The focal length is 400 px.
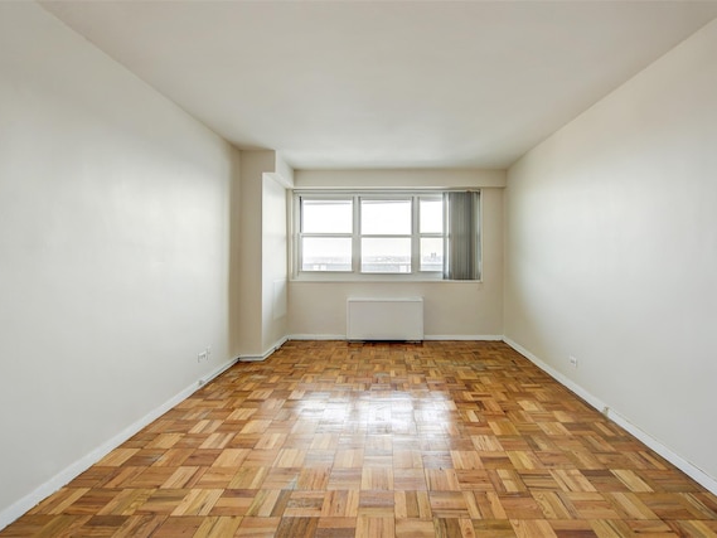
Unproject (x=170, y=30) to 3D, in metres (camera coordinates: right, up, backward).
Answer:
(-1.05, 1.33, -2.28)

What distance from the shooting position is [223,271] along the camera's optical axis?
441cm

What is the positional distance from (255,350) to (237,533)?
3121 mm

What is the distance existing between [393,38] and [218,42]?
40.4 inches

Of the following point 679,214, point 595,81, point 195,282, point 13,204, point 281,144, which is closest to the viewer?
point 13,204

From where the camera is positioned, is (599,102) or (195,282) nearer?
(599,102)

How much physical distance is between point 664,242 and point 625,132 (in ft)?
2.99

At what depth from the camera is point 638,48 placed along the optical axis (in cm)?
233

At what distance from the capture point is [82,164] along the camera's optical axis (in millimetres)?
2372

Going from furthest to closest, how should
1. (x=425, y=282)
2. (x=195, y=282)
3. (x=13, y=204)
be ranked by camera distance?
(x=425, y=282) → (x=195, y=282) → (x=13, y=204)

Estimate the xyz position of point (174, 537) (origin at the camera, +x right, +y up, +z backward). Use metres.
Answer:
(-0.80, -1.17, -1.78)

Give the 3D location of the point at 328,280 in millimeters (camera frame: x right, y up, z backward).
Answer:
(-447, -173, -6054)

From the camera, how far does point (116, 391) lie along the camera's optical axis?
2.64 m

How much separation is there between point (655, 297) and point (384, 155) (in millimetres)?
3300

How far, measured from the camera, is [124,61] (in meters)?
2.65

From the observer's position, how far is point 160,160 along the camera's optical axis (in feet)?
10.4

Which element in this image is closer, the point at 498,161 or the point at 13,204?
the point at 13,204

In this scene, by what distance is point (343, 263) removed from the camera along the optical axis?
20.3 ft

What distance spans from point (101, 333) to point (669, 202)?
11.7 feet

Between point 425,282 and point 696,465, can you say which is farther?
point 425,282

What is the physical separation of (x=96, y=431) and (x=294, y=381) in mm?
1832

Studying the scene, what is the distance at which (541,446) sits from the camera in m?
2.53

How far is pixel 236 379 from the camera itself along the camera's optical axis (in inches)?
160
